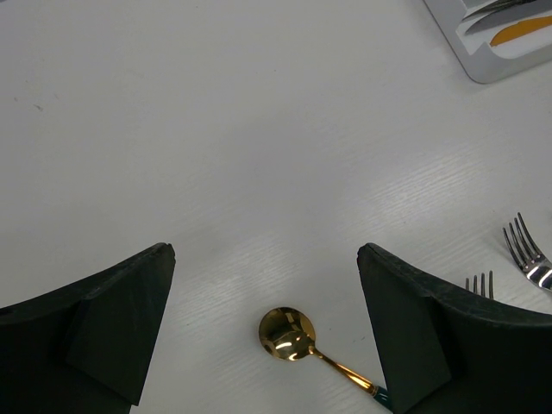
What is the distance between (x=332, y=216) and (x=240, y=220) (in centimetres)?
8.0

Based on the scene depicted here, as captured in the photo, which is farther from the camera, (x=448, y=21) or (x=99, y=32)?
(x=99, y=32)

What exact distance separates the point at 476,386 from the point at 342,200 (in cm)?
23.6

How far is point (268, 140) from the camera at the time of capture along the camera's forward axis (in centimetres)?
31.0

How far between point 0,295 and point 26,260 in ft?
0.114

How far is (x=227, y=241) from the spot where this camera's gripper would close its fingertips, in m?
0.147

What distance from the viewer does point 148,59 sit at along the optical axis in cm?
33.2

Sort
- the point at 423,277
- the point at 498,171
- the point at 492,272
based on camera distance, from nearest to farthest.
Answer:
the point at 423,277, the point at 492,272, the point at 498,171

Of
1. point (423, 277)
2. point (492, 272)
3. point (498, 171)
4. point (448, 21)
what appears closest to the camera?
point (423, 277)

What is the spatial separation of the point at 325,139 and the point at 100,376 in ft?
0.858

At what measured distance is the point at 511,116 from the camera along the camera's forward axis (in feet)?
1.010

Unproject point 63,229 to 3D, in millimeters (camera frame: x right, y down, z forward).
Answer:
(-192, 16, 298)

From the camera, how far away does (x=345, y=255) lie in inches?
11.24

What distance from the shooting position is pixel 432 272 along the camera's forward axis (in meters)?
0.280

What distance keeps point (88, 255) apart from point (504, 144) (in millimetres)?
383

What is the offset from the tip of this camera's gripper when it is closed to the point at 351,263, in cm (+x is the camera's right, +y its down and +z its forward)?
(6.7, 2.7, 13.5)

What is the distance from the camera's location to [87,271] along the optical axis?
289 millimetres

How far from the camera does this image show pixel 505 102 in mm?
311

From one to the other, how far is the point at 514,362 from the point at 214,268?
0.826ft

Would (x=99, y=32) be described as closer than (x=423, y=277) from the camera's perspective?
No

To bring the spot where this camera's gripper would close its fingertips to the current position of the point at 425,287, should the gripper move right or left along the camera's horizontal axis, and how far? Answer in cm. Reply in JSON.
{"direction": "right", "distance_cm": 4.6}

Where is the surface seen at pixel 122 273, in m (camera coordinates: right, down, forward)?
(-0.049, 0.019, 0.105)

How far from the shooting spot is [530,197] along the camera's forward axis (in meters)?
0.291

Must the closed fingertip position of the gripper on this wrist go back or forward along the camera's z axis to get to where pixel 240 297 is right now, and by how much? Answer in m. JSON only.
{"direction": "forward", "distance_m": 0.132}

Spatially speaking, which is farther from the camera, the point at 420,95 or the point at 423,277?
the point at 420,95

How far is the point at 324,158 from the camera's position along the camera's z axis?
0.305 metres

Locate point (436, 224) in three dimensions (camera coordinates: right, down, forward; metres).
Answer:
(0.136, 0.011, 0.289)
